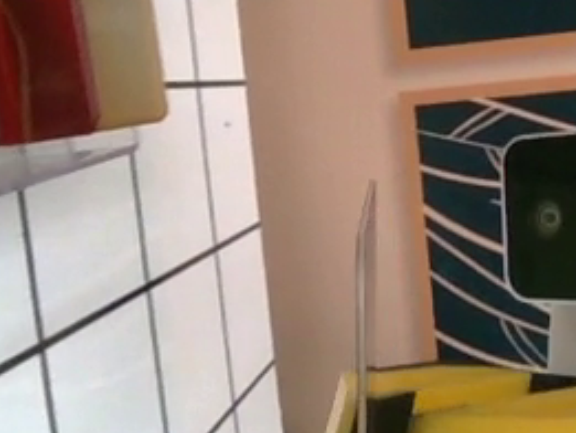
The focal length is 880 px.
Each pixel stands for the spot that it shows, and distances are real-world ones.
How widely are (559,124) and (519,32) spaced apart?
2.87 inches

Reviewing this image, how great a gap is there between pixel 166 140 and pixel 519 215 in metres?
0.29

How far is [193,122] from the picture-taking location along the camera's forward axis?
1.700ft

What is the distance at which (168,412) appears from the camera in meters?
0.46

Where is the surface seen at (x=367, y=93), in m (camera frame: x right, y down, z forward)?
(0.059, -0.091, 0.644)

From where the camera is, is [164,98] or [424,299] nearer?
[164,98]

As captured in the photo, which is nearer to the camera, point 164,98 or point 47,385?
point 164,98

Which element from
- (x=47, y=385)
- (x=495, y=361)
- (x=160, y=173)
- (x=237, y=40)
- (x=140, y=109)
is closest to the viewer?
(x=140, y=109)

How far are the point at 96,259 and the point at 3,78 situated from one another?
0.17m

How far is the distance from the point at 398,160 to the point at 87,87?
41.6 centimetres

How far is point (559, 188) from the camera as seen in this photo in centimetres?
21.2

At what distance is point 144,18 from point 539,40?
0.41 metres

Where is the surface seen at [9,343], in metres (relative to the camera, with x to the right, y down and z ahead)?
(-0.102, 0.046, 0.331)

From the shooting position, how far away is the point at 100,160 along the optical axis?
1.289 ft

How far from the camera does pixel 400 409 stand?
0.14m

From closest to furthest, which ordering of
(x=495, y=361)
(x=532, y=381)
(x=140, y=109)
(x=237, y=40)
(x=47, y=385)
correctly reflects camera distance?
1. (x=532, y=381)
2. (x=140, y=109)
3. (x=47, y=385)
4. (x=237, y=40)
5. (x=495, y=361)

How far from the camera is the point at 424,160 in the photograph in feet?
2.11

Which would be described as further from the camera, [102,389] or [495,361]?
[495,361]

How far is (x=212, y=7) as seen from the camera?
560mm

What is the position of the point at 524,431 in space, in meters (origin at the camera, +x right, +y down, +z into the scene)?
(0.036, 0.033, 0.131)

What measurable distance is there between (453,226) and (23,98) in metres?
0.45

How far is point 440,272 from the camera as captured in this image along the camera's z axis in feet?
2.14

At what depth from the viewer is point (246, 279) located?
1.935 ft
